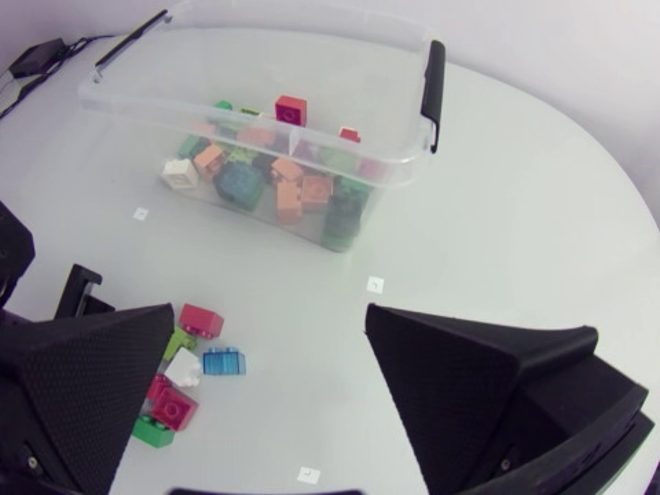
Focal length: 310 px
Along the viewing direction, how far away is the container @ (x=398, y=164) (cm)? Close to 15.0 cm.
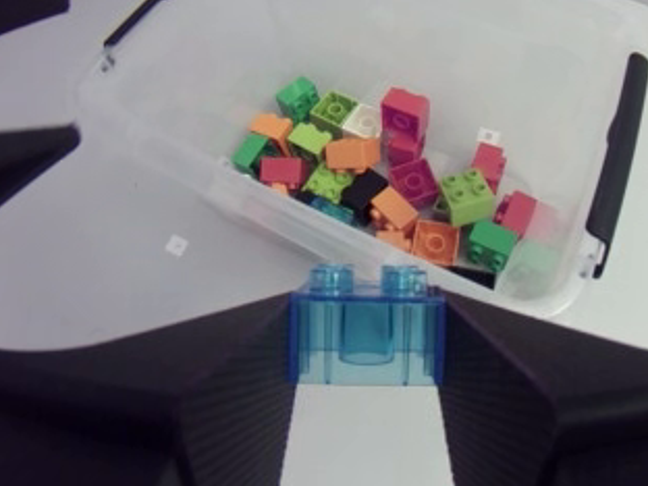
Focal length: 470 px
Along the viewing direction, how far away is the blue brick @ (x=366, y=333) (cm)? Close to 9.6 cm.
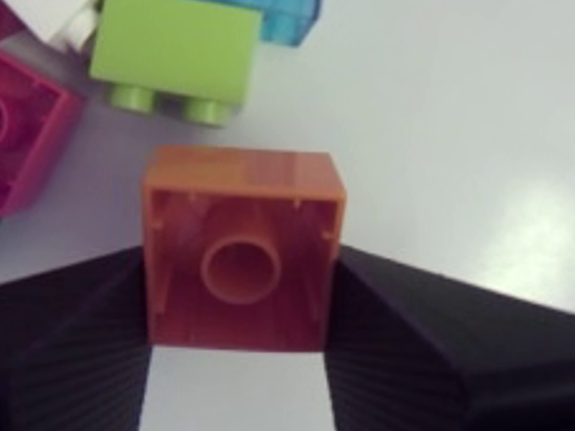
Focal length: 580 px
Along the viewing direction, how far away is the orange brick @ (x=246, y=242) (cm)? Close to 9.4 cm.
